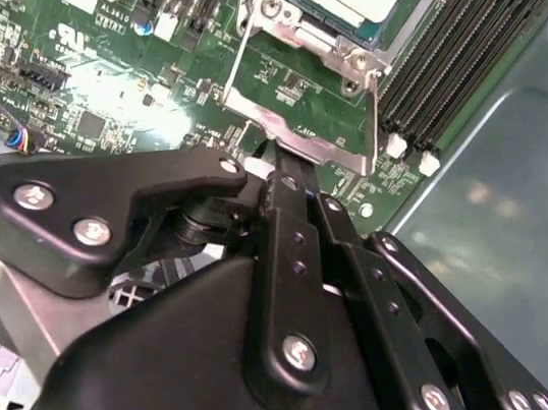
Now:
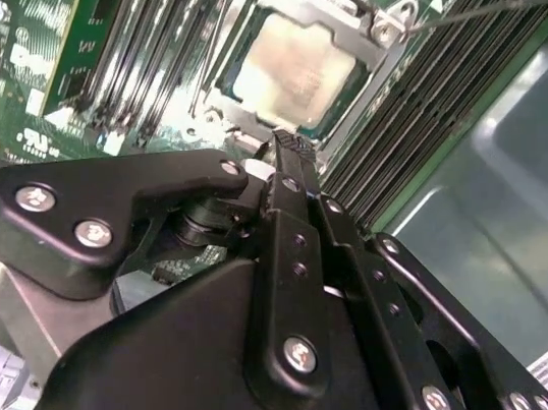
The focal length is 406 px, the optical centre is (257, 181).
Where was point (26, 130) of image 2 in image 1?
[61, 26]
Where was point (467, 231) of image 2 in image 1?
out of view
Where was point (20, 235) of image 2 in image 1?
on the gripper
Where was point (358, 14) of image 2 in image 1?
out of view
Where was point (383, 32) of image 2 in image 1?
out of view
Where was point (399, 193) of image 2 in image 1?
[466, 104]
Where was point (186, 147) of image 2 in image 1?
[239, 45]
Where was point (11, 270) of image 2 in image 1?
on the gripper
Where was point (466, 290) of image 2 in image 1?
out of view
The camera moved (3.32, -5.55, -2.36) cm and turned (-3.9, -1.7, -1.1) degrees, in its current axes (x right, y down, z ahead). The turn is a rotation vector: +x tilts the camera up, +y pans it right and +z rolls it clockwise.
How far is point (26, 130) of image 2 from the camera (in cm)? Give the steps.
Same point in image 1: (61, 26)
Lens distortion: small
Corrected for the turn = (61, 26) rotated by (3.9, 1.7, 1.1) degrees = (74, -8)
Parallax in y = -8 − 130 = -138 px
Pixels from centre = -8 − 181 = -189 px
Depth = (focal length × move down − pixels from centre × move ahead) / parallax = (406 × (-5.55) − (-189) × (-2.36)) / (-138) = (-2253.3 − 446.04) / (-138) = -2699.34 / (-138) = 19.6 cm
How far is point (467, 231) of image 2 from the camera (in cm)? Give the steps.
Same point in image 1: out of view, so can't triangulate
Depth ≈ 17.6 cm
